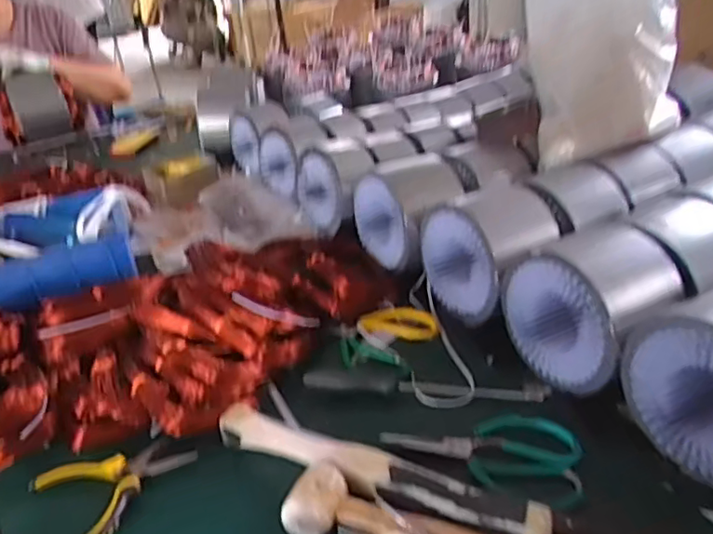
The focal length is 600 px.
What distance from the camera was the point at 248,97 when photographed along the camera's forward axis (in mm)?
1417

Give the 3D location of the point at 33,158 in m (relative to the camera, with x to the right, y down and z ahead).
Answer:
(-0.780, -0.262, 1.440)

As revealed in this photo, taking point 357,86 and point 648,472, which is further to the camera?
point 357,86

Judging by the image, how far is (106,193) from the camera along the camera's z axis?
3.347 ft

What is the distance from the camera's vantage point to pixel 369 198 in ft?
2.89

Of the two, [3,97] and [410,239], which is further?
[3,97]

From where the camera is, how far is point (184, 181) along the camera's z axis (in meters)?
1.19

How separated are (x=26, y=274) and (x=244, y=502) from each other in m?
0.53

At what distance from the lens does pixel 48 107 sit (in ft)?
4.58

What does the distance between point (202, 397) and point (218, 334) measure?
95mm

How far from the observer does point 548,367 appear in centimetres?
65.4

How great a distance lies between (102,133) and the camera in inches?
68.63

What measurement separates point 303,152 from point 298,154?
18 mm

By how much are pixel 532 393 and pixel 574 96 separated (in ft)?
1.45

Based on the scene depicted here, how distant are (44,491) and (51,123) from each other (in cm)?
108.7

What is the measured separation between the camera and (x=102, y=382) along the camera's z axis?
66.4cm

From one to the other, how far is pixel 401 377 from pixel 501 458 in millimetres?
158

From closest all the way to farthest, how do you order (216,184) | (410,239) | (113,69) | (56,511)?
(56,511) → (410,239) → (216,184) → (113,69)

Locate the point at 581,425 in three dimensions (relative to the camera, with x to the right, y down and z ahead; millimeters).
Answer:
(226, 160, 600)

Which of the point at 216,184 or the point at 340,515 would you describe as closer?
the point at 340,515

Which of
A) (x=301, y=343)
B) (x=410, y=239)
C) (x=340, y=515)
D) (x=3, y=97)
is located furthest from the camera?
(x=3, y=97)

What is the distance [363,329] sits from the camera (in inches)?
30.16

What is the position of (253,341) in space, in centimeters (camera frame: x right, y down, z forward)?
(-12.3, 9.0, 71.6)
